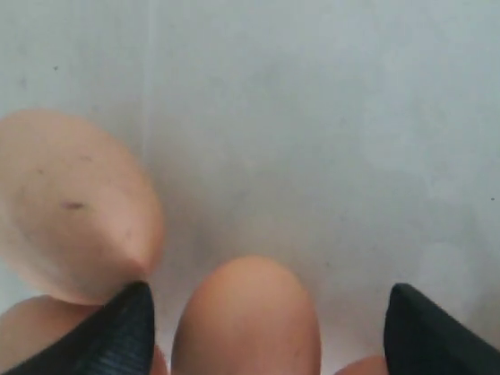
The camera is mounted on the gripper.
From the end effector fingertips to the brown egg at (246, 353) it is 16mm.
